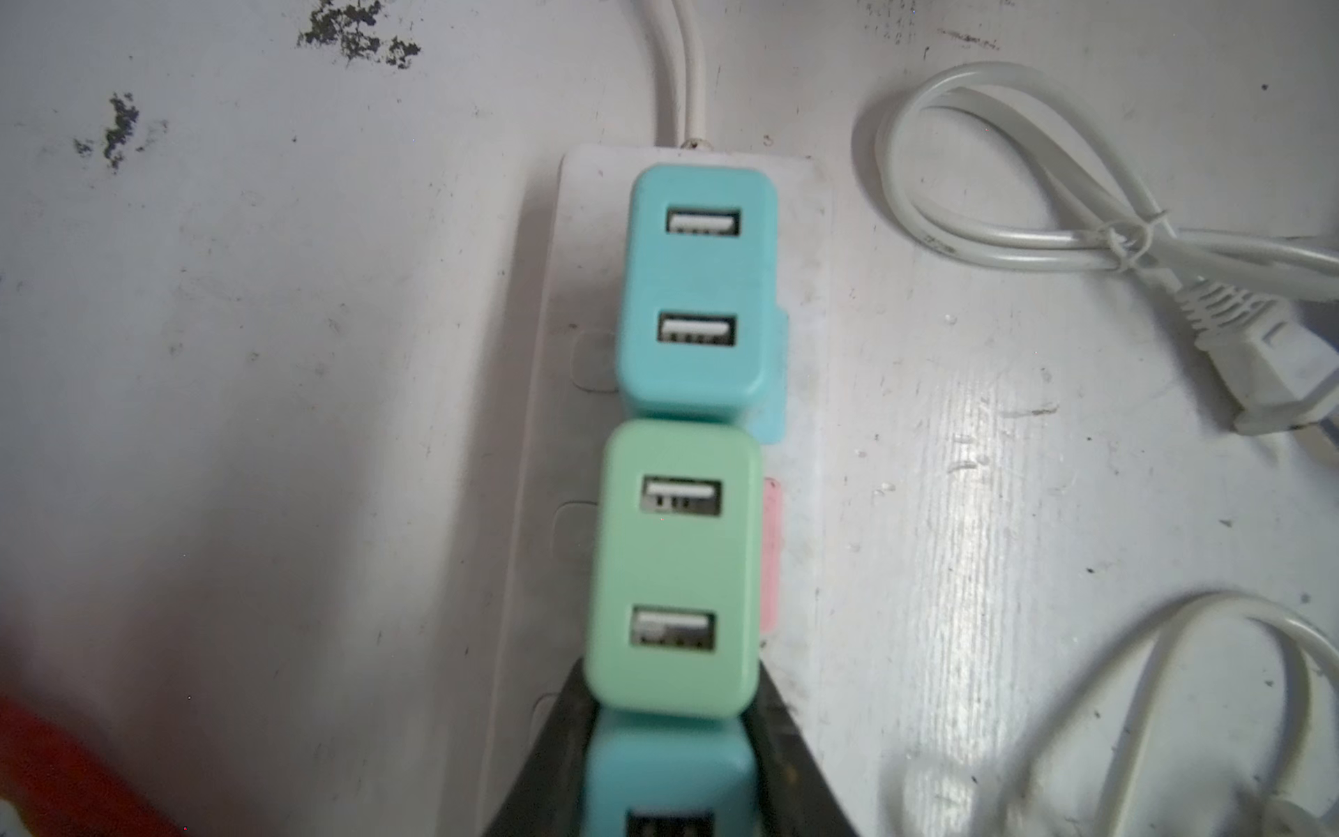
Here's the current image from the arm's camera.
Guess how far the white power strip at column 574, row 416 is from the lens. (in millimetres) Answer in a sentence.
In camera coordinates, the white power strip at column 574, row 416 has a depth of 120 mm.
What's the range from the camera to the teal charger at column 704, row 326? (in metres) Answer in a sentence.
From where the picture was taken, the teal charger at column 704, row 326 is about 0.077 m away.
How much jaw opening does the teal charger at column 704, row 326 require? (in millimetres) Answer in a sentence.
The true width of the teal charger at column 704, row 326 is 25 mm.
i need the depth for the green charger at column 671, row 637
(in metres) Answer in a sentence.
The green charger at column 671, row 637 has a depth from the camera of 0.070 m.
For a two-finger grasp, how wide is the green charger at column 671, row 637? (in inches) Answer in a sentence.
The width of the green charger at column 671, row 637 is 1.0 in.
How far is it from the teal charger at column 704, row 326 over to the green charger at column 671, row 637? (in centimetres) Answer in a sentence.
The distance of the teal charger at column 704, row 326 from the green charger at column 671, row 637 is about 4.5 cm.
